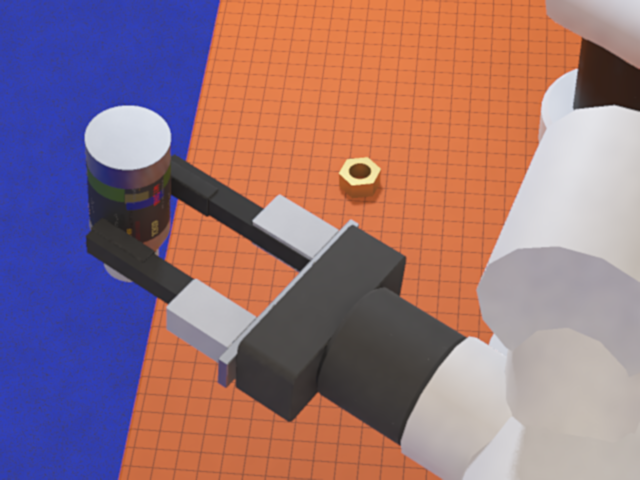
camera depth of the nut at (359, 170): 121.9 centimeters
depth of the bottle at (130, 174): 85.4 centimeters
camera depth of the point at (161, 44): 248.6 centimeters
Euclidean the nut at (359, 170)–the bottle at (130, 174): 38.5 centimeters
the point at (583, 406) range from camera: 77.8 centimeters
